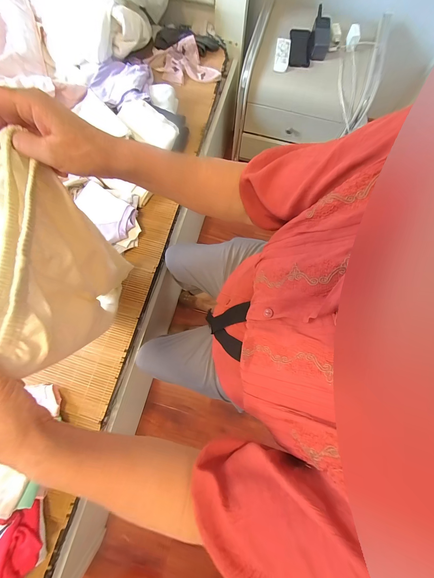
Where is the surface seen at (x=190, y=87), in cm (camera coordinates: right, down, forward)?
(-10.4, -77.4, 87.5)

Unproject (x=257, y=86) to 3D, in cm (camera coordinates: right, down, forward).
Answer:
(15.2, -78.6, 89.2)

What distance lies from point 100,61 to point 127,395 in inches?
53.32

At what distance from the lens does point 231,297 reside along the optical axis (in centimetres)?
43.9

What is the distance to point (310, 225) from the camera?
28.3cm

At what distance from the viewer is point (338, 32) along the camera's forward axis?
0.898 meters

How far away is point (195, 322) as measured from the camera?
108.8 cm

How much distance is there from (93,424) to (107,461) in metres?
0.487

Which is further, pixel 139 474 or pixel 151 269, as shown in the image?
pixel 151 269

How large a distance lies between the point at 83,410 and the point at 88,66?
1.179 meters

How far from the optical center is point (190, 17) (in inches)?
38.35

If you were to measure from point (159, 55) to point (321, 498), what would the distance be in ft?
4.422

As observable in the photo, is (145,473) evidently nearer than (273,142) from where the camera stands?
Yes

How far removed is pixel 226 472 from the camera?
0.260 metres

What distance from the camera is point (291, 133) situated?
1.015 meters

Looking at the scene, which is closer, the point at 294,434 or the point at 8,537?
the point at 294,434

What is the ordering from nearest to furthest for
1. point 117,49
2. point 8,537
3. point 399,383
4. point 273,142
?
point 399,383, point 8,537, point 117,49, point 273,142

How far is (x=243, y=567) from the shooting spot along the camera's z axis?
0.721 ft

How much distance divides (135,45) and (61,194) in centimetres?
100.1

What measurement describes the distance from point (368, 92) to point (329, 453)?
115.1cm

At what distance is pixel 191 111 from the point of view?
847 millimetres

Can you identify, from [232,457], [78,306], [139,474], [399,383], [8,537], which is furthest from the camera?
[8,537]

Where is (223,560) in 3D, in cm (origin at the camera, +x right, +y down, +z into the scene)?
(0.5, 25.8, 21.7)
